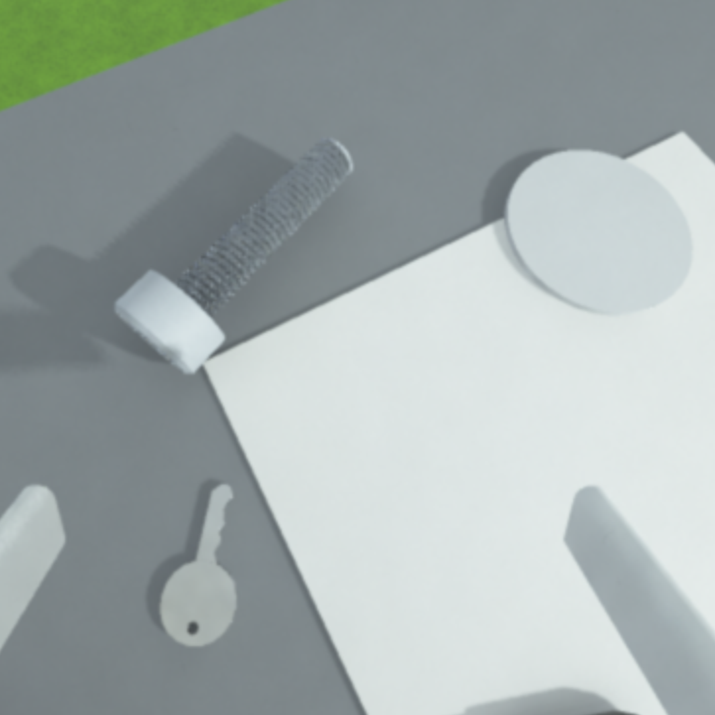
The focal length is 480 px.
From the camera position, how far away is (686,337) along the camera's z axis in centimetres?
21.9

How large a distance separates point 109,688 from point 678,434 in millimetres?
228

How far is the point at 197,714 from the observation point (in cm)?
16.2

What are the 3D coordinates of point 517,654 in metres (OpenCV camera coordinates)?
(0.053, 0.100, 0.177)

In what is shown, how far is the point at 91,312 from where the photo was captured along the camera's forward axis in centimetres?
19.2

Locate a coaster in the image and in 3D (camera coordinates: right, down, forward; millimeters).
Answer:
(597, 233), at (108, -57, 224)

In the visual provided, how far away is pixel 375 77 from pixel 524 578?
239mm

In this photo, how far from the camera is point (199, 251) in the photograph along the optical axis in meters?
0.205

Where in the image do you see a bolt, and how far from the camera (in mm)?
[229, 262], 177 mm

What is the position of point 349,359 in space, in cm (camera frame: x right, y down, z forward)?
(-0.4, 0.0, 19.8)

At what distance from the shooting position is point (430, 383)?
19.9 centimetres

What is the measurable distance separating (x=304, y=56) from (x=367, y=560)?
0.243 meters

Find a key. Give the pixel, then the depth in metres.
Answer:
[201, 585], 0.168 metres

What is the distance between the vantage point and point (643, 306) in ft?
0.710

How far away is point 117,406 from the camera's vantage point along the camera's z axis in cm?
18.3

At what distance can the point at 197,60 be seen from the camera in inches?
9.21
